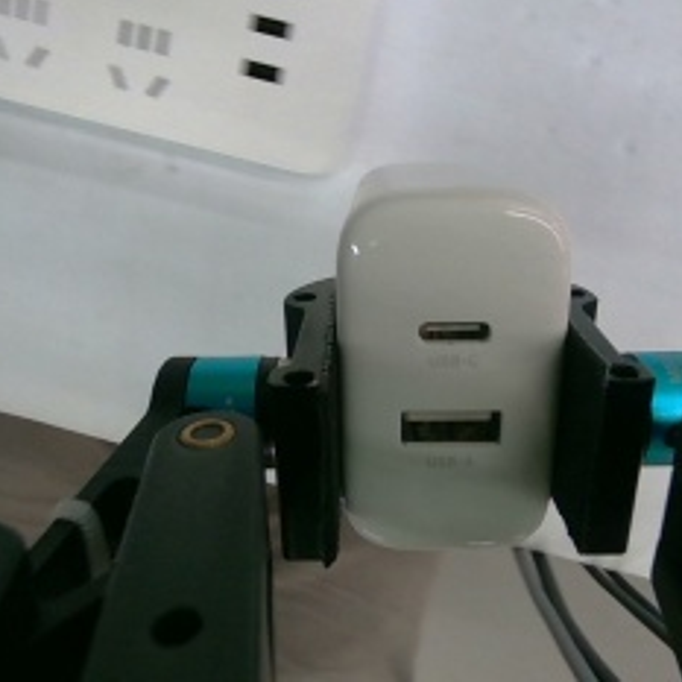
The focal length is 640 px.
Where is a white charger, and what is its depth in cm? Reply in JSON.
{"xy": [455, 250], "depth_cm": 9.1}
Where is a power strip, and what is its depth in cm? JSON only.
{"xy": [206, 62], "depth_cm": 20.7}
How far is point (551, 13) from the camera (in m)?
0.222
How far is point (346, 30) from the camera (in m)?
0.201
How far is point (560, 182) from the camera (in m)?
0.236
